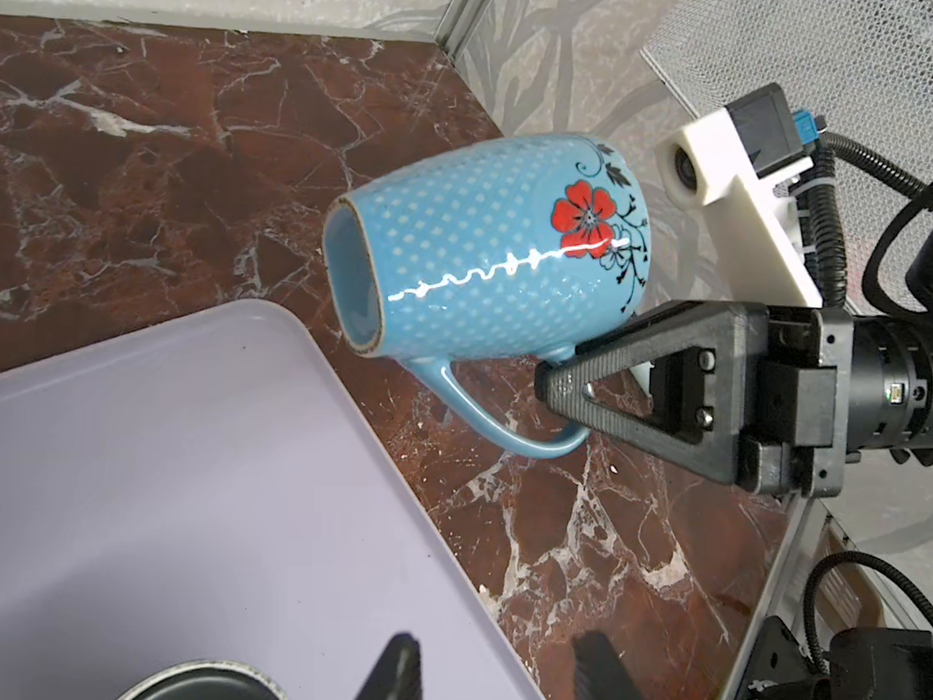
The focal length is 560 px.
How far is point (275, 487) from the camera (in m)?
0.34
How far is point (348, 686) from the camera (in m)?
0.32
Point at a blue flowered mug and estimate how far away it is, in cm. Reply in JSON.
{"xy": [481, 252], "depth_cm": 18.1}
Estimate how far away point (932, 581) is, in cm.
64.8
